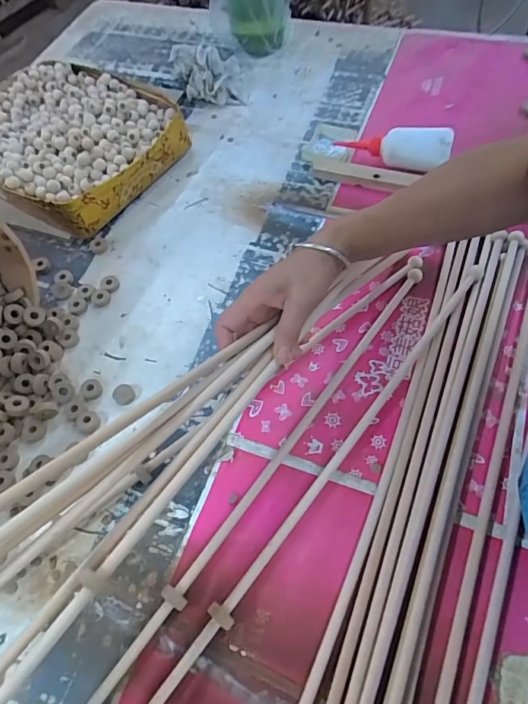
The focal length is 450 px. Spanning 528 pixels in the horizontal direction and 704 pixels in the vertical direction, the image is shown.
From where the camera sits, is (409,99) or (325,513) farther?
(409,99)

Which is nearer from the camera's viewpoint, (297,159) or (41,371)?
(41,371)

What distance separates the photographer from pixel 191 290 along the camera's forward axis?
62.8cm

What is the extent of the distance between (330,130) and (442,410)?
512mm

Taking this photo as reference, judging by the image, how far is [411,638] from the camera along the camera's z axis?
40.0 centimetres

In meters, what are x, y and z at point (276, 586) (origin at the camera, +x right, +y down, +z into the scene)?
(0.012, 0.224, 0.429)

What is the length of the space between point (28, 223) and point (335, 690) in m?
0.754

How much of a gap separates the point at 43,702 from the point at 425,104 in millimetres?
953

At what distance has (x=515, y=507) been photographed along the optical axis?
44.1cm

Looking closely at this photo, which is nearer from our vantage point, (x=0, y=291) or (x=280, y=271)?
(x=280, y=271)

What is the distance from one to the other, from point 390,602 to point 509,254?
1.459ft

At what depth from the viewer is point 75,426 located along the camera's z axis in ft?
1.749

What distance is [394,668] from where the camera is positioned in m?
0.389

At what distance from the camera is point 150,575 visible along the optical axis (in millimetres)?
447

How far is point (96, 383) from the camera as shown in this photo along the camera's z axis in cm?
55.8

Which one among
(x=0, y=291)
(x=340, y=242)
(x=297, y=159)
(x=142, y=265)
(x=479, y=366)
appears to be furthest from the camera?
(x=297, y=159)

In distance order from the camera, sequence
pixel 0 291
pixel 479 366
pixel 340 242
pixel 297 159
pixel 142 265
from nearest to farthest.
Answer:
pixel 340 242 < pixel 479 366 < pixel 0 291 < pixel 142 265 < pixel 297 159

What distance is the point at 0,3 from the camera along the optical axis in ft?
7.036

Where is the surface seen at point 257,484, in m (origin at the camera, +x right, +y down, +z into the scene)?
(-0.007, 0.142, 0.480)

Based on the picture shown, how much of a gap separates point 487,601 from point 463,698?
8.0 cm

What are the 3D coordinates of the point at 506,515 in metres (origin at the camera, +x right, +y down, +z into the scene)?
(0.239, 0.160, 0.442)

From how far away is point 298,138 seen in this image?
76.8 cm

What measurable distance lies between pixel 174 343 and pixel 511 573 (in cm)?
44.1
